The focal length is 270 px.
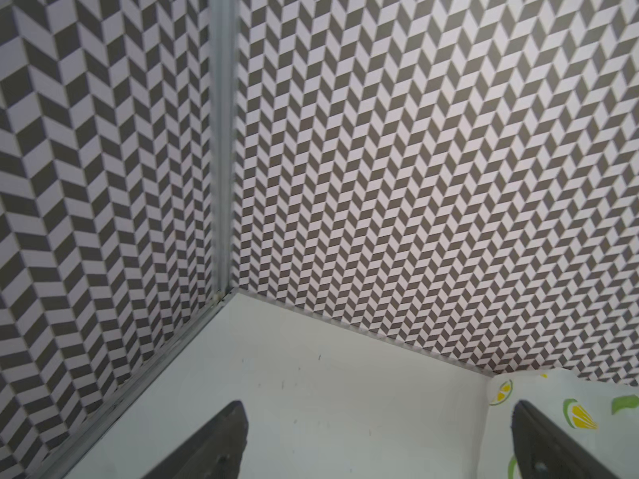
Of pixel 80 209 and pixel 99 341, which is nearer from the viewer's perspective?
pixel 80 209

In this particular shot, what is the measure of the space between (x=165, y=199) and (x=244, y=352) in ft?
0.971

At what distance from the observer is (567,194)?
0.411 metres

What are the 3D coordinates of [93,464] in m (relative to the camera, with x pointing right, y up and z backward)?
(-0.289, -0.274, -0.391)

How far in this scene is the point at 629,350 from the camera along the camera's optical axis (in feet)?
1.536

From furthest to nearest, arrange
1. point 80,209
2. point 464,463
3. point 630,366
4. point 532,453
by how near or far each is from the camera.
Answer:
1. point 630,366
2. point 464,463
3. point 80,209
4. point 532,453

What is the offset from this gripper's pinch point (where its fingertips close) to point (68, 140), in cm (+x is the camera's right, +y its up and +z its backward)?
(-26.7, 14.9, -24.8)

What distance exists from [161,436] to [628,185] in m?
0.841

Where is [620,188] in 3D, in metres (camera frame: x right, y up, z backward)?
(0.520, 0.088, -0.382)

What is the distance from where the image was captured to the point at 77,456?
0.413 m

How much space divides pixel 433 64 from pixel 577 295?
20.22 inches

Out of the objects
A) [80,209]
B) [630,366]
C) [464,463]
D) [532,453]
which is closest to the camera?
[532,453]

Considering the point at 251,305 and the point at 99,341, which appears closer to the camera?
the point at 99,341

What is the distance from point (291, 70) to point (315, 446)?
577 mm

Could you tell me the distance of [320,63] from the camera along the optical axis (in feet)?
1.484

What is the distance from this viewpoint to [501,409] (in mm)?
464

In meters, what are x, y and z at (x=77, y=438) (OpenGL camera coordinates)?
(-0.339, -0.267, -0.436)

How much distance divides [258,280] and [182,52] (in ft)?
1.365

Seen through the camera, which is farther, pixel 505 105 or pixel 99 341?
pixel 99 341

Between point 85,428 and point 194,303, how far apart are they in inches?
9.33

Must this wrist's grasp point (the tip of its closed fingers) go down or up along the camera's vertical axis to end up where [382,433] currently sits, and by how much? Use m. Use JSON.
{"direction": "down", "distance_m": 0.274}

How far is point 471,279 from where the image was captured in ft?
1.710

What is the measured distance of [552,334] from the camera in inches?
20.11

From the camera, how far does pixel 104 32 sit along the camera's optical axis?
0.339 metres

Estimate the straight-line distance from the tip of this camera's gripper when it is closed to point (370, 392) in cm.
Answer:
49.8

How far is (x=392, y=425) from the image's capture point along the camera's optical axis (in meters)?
0.467

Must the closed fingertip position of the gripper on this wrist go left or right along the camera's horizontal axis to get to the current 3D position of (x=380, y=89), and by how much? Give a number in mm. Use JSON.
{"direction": "right", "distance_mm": 86}
